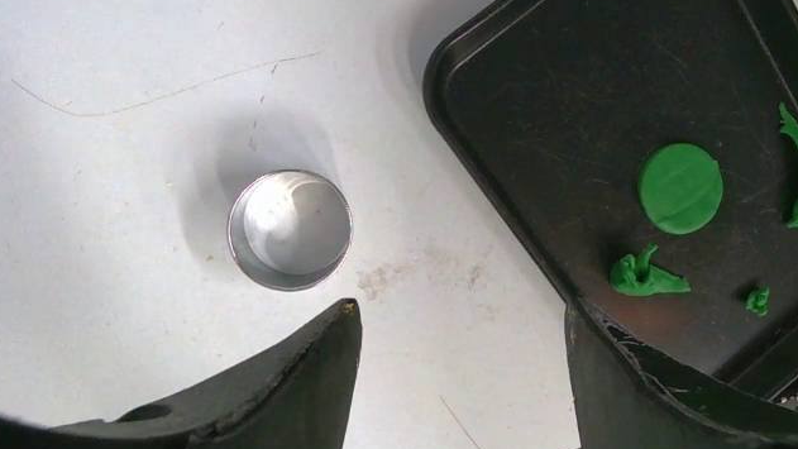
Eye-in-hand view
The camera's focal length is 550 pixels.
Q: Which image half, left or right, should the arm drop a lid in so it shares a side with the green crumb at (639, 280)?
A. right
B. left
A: A.
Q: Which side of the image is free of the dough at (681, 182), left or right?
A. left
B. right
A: A.
